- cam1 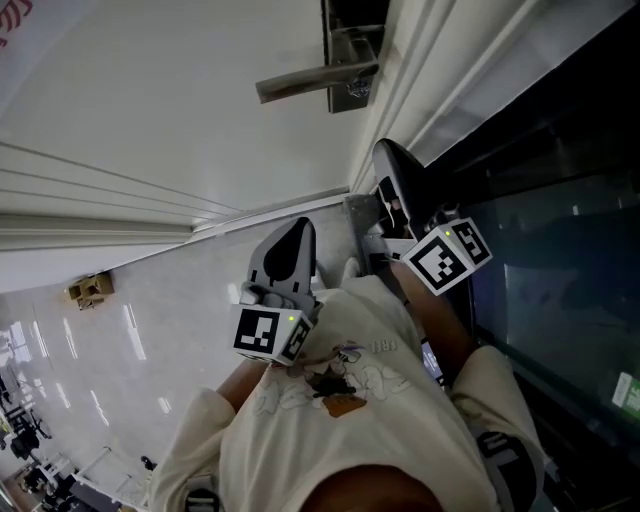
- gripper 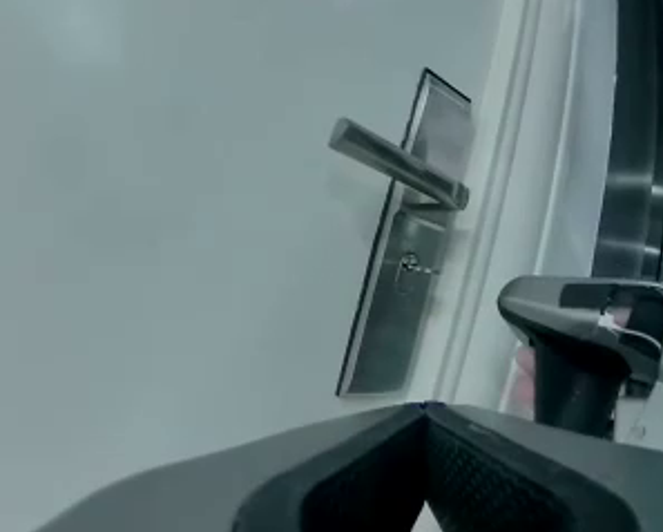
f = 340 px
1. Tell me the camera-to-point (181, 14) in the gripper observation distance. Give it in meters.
0.216 m.
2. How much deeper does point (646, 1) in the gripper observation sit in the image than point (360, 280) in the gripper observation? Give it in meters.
0.111 m.
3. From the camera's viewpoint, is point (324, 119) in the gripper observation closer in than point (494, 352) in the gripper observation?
Yes.
